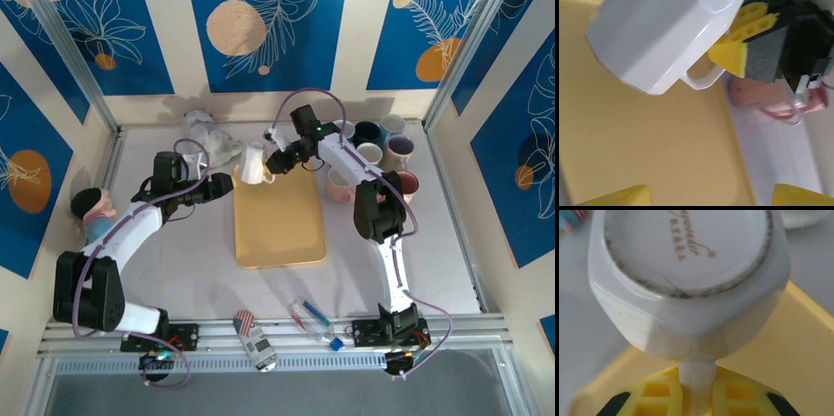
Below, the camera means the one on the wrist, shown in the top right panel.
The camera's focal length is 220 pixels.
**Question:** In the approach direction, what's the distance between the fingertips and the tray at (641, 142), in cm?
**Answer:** about 15.6 cm

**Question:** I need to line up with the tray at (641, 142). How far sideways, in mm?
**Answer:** 85 mm to the left

